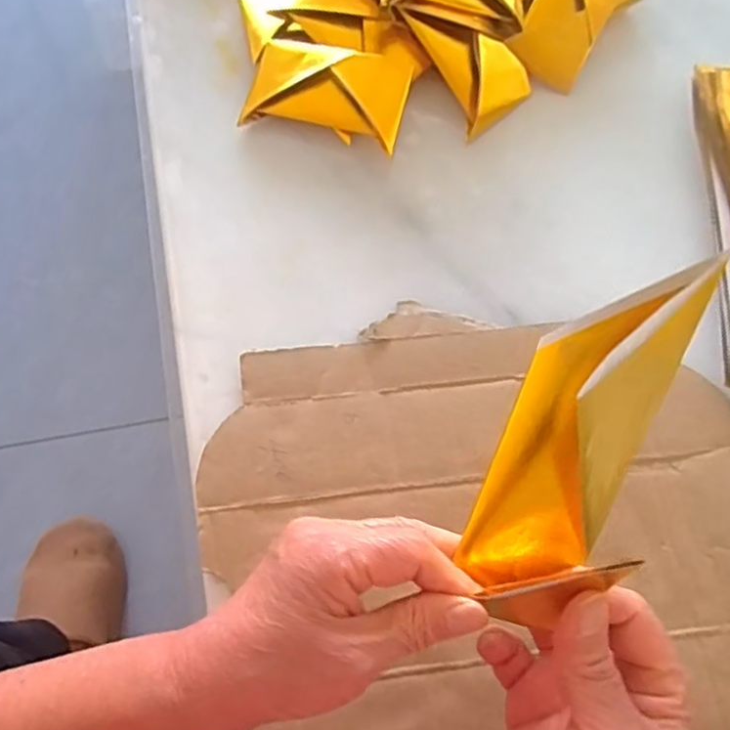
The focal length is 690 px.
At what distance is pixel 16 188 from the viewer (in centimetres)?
95.9

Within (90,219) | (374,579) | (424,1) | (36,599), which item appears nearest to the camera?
(374,579)

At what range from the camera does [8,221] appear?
0.93 meters

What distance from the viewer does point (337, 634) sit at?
0.825 ft

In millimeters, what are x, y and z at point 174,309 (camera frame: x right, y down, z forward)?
(-118, -34, 418)

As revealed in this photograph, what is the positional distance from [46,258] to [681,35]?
75.4 centimetres

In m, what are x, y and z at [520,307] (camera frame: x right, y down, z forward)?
(0.093, -0.034, 0.426)

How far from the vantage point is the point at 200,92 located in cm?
48.0

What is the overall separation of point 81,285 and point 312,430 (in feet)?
2.00

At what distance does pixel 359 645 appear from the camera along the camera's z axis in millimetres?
253

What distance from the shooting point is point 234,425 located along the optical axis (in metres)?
0.38

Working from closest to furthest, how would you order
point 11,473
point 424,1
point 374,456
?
point 374,456, point 424,1, point 11,473

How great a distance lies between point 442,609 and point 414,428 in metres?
0.14

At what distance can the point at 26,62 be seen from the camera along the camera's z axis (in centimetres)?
105.9

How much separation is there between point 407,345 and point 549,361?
0.14 meters

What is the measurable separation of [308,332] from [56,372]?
54.9 centimetres

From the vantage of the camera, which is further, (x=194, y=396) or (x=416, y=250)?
(x=416, y=250)

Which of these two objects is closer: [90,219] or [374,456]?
[374,456]

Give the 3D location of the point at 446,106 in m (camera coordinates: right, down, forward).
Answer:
(0.054, -0.176, 0.486)

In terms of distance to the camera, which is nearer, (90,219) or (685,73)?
(685,73)

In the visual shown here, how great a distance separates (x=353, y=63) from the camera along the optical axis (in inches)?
18.45

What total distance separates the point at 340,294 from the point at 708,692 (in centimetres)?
29.7

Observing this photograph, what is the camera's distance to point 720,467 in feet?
1.33
